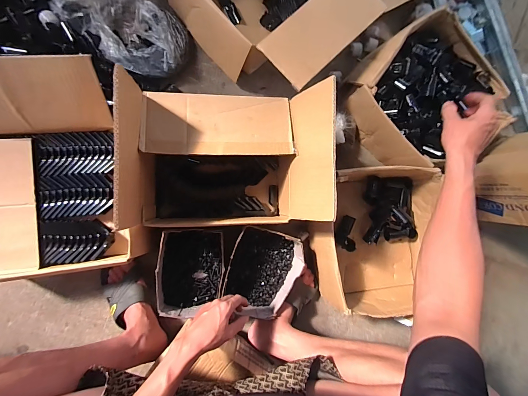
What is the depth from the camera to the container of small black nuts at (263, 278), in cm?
67.1
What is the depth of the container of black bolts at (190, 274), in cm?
66.6
